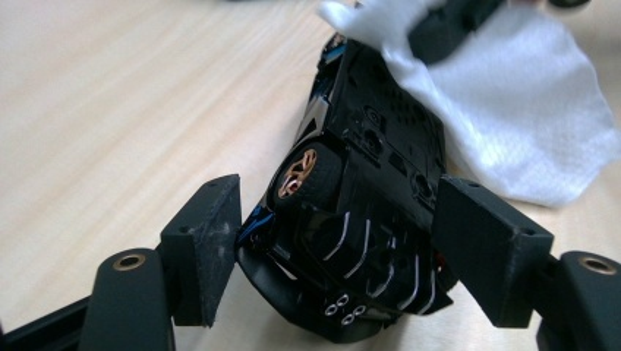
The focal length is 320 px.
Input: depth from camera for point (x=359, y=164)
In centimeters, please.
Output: 8.7 cm
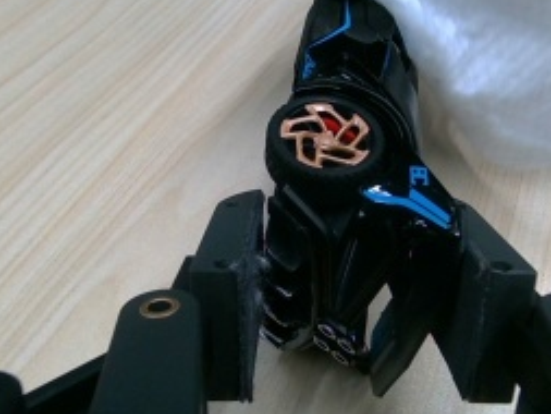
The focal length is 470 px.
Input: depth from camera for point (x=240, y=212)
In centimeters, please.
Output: 8.7 cm
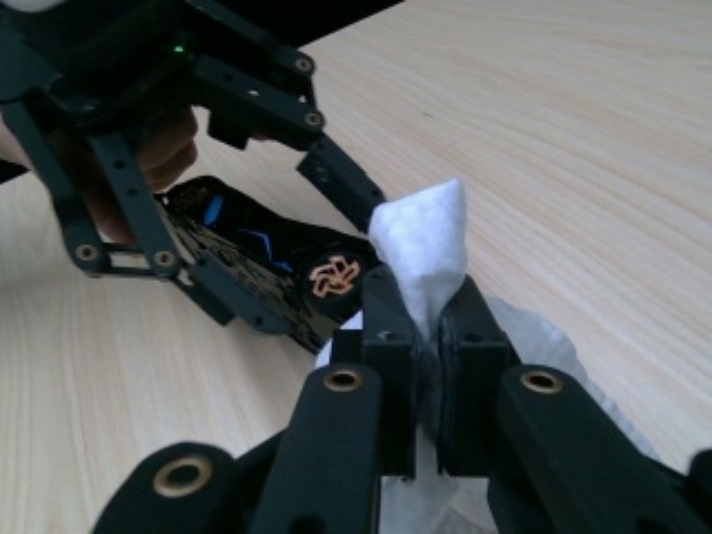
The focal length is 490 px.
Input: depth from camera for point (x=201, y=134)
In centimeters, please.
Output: 40.3 cm
